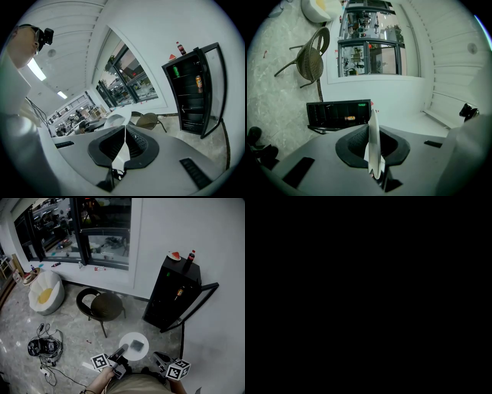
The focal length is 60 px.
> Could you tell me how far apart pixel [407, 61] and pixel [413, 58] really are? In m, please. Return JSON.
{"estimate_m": 0.30}
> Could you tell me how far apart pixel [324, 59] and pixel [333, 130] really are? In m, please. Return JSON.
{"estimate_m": 1.24}
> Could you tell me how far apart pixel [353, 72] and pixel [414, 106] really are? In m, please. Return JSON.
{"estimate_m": 1.83}
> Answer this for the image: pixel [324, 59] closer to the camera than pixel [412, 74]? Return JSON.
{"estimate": true}
